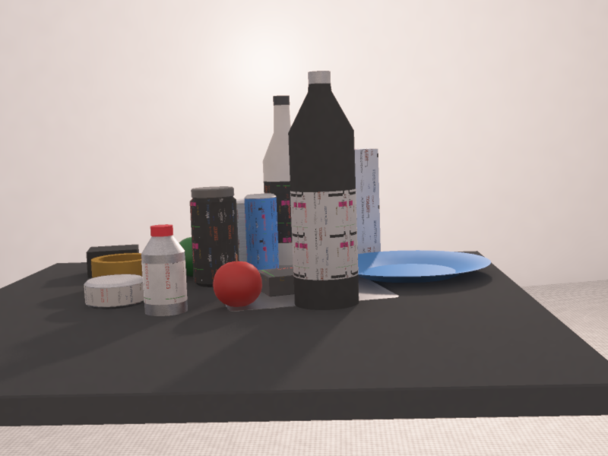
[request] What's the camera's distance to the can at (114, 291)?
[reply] Close to 108.1 cm.
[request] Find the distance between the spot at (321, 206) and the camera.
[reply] About 101.4 cm.
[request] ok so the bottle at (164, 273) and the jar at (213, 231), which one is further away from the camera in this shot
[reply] It's the jar.
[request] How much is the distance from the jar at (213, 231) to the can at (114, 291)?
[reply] Estimated: 19.1 cm.
